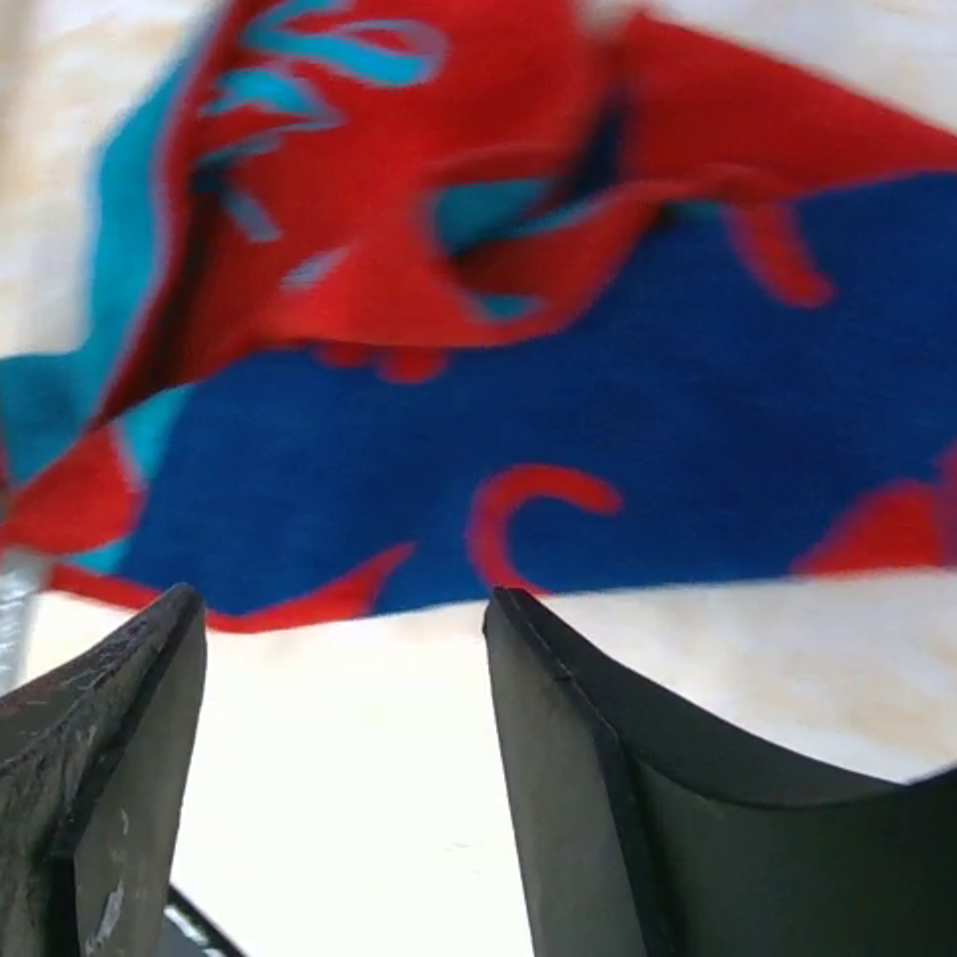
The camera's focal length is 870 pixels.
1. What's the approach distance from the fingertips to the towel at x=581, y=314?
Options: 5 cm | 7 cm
7 cm
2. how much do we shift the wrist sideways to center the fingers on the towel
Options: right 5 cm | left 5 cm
right 5 cm
